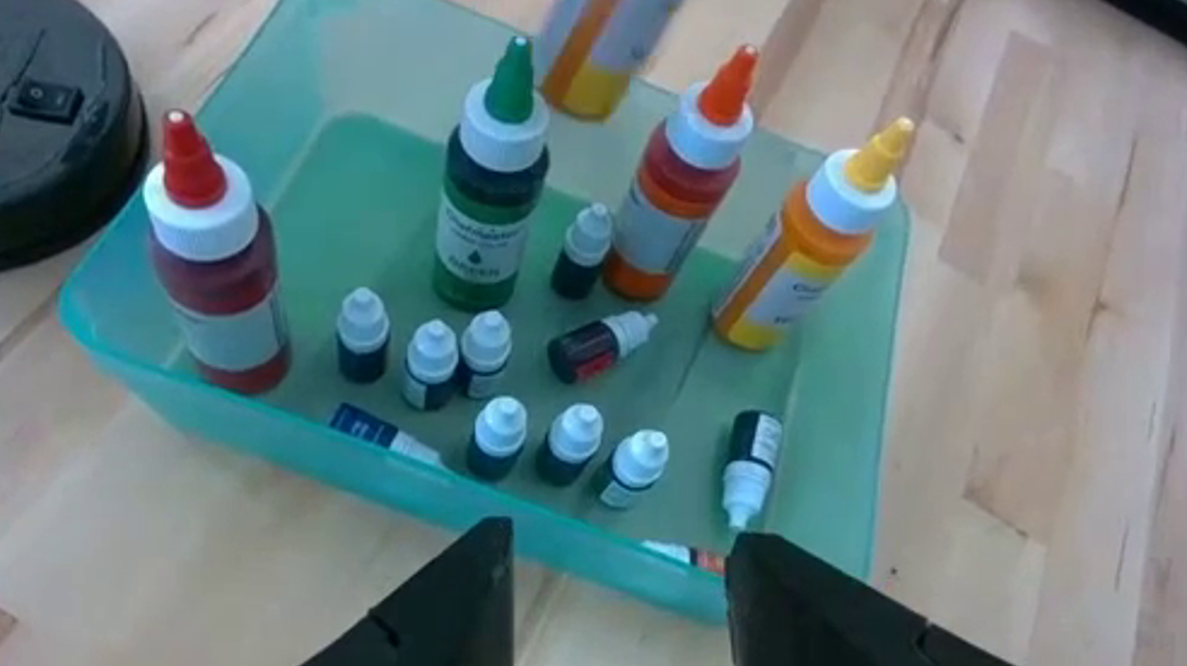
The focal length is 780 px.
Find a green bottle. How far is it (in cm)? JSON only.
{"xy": [490, 189], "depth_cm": 25.6}
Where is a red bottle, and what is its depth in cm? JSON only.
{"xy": [215, 254], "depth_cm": 21.2}
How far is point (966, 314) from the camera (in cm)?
38.4
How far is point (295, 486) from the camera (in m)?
0.277
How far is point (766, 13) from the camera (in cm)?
44.5
